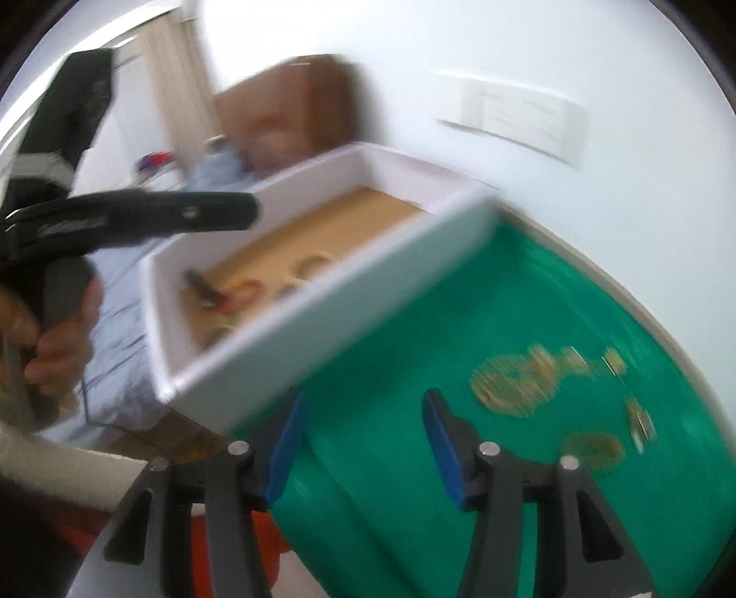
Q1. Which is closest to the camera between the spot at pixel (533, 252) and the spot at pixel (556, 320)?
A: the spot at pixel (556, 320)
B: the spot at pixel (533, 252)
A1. A

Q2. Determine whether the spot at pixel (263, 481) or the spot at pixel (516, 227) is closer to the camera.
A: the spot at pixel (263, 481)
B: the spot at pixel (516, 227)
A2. A

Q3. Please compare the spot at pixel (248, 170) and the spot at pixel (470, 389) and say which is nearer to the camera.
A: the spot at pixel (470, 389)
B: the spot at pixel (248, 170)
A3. A

